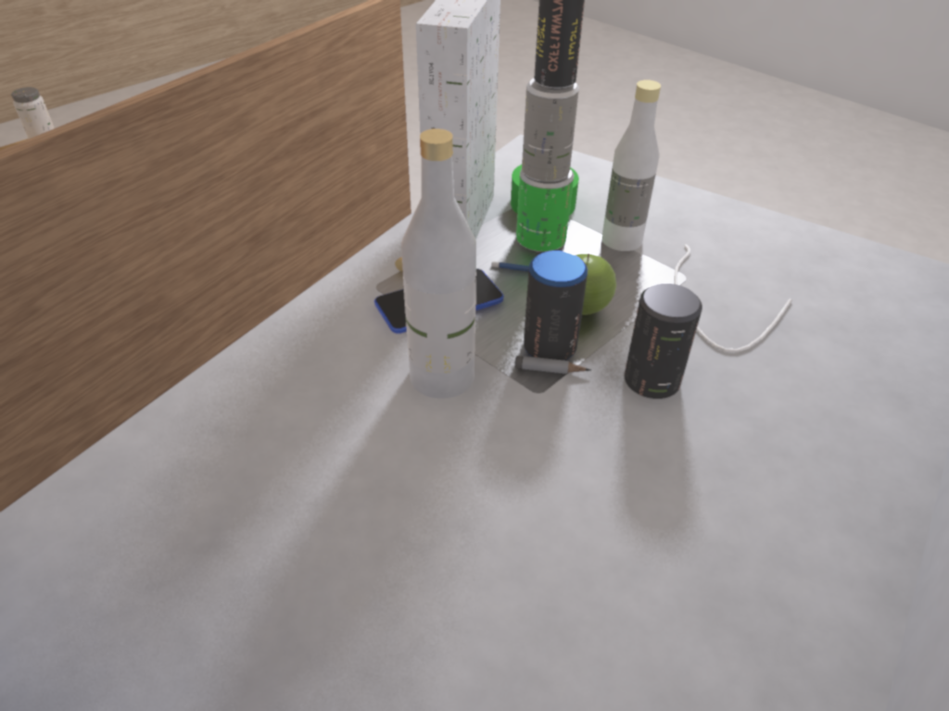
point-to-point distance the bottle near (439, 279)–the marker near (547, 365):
7.9 inches
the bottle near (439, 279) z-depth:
28.6 inches
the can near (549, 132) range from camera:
36.8 inches
